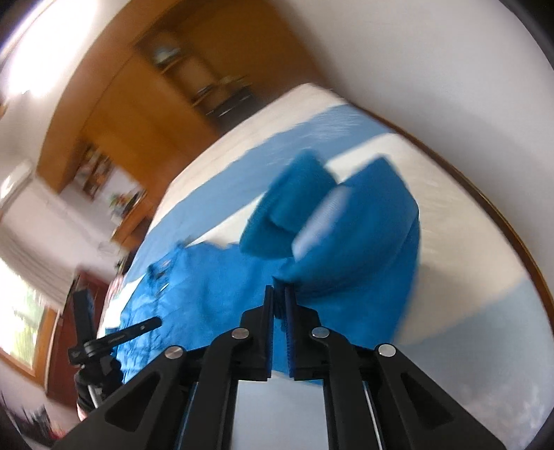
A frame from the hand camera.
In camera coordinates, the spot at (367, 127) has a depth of 380 mm.
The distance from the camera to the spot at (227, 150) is 834 mm.
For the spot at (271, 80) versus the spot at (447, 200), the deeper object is the spot at (271, 80).
